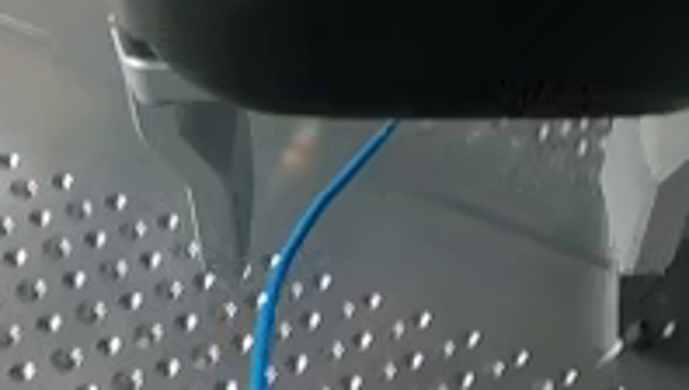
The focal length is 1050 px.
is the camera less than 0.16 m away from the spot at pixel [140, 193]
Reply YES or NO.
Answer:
NO.
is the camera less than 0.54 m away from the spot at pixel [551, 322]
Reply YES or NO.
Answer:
YES.
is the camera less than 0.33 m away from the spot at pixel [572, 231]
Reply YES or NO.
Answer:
NO.
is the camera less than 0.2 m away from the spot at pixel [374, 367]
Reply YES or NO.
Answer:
NO.
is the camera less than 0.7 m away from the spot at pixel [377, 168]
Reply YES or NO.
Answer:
YES.
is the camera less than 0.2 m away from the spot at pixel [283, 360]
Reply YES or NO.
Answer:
NO.
